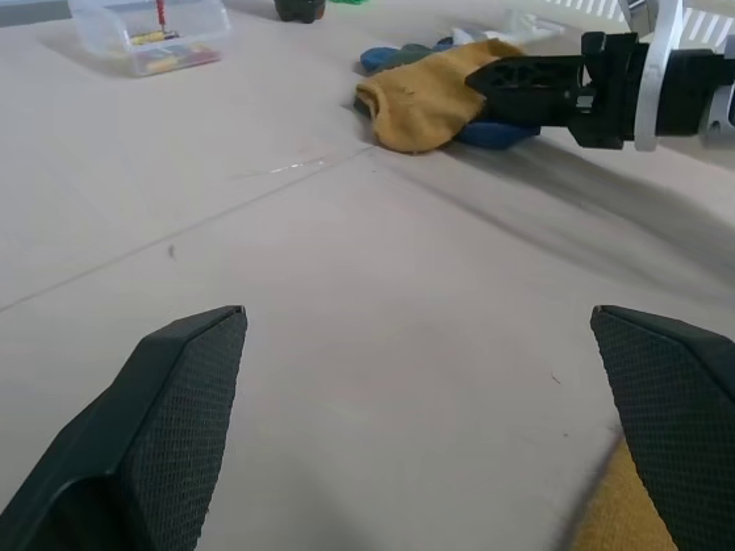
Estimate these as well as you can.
Between the surface at x=412, y=147 and the surface at x=634, y=41, the one closer to the camera is the surface at x=634, y=41.
Between the surface at x=254, y=289 and the surface at x=700, y=109, the one closer to the camera is the surface at x=254, y=289.
Between the surface at x=313, y=263 and the surface at x=396, y=142, the one closer to the camera is the surface at x=313, y=263.
The estimated distance from the surface at x=700, y=109 to the surface at x=254, y=289 is 237 mm.
Judging by eye, the surface at x=7, y=238 is 236 mm from the camera.
The actual distance between the surface at x=7, y=238 and the surface at x=412, y=147 is close to 227 mm.
